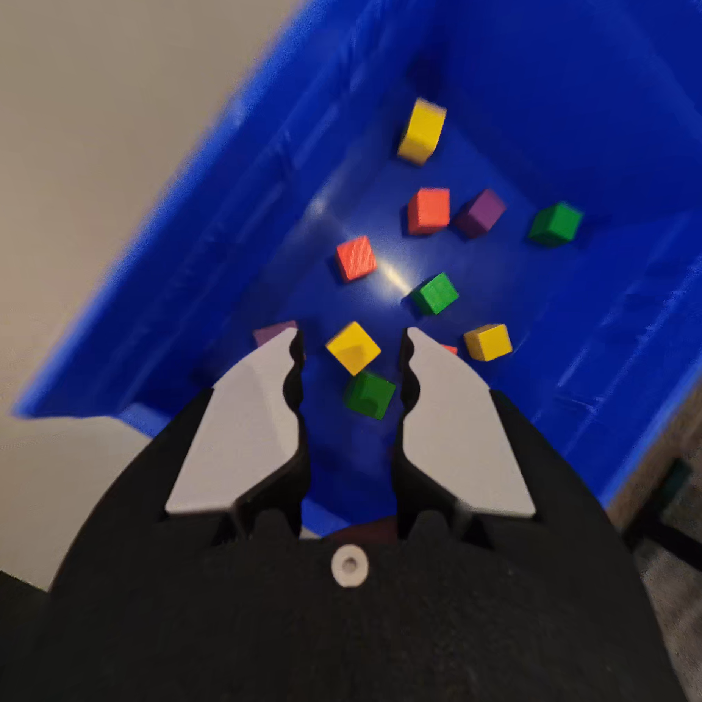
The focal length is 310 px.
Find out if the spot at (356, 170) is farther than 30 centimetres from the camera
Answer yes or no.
no
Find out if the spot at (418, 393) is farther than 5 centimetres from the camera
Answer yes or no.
yes
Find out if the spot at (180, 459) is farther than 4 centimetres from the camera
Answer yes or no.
yes
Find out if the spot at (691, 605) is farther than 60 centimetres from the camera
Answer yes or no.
yes
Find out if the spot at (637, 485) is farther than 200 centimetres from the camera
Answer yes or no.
no
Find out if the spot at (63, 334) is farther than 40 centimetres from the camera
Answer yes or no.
no
